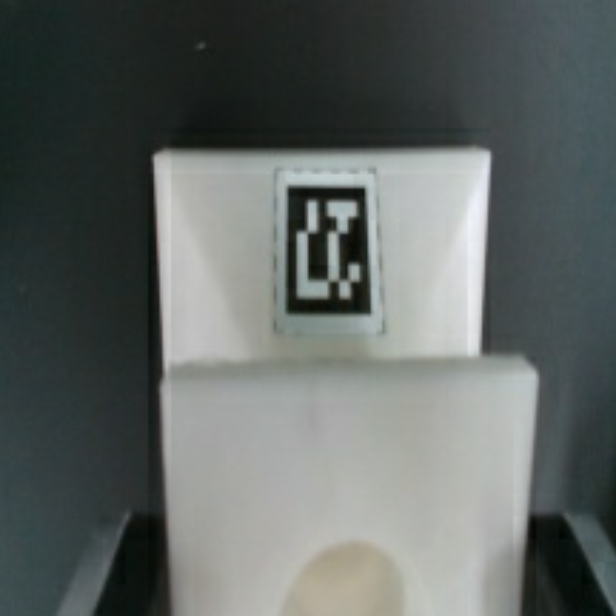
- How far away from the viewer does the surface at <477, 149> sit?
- 4.9 in.
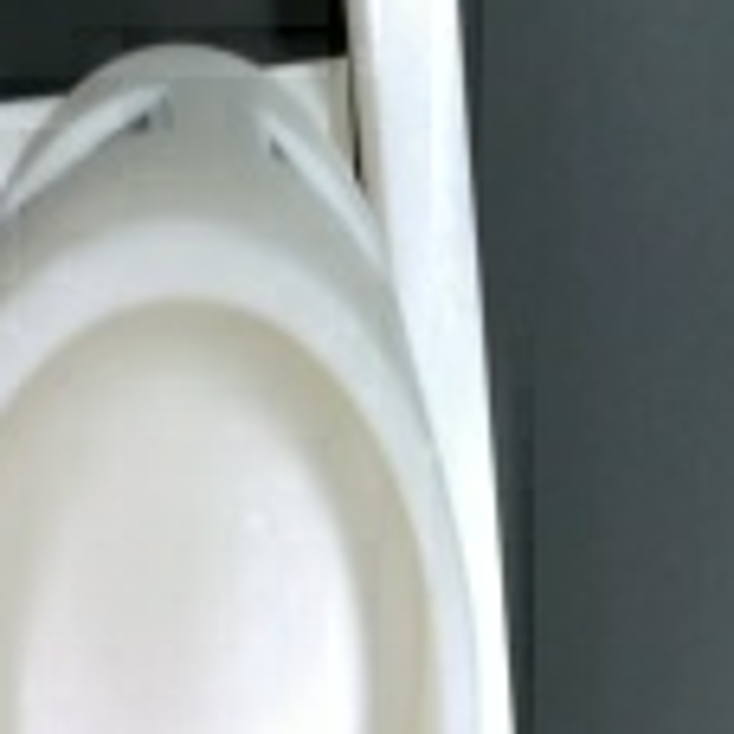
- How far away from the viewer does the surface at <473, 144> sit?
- 10.3 in.
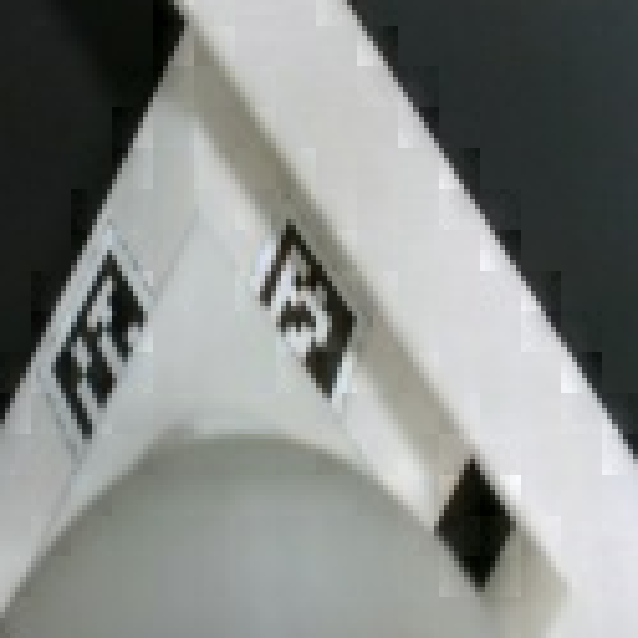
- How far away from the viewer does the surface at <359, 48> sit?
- 6.3 in.
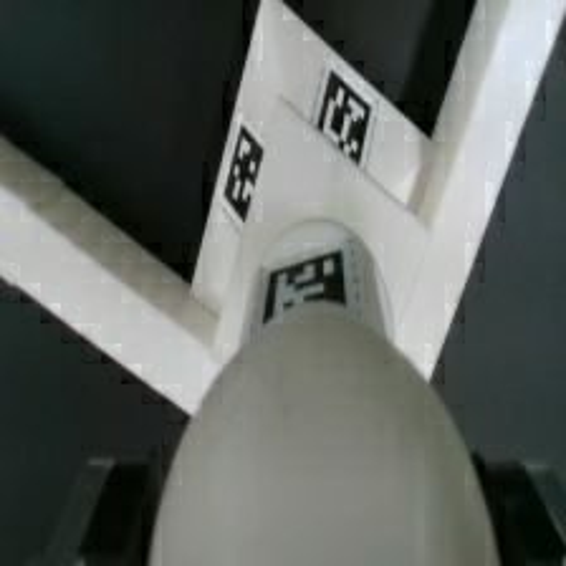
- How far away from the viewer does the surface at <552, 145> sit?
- 7.5 in.
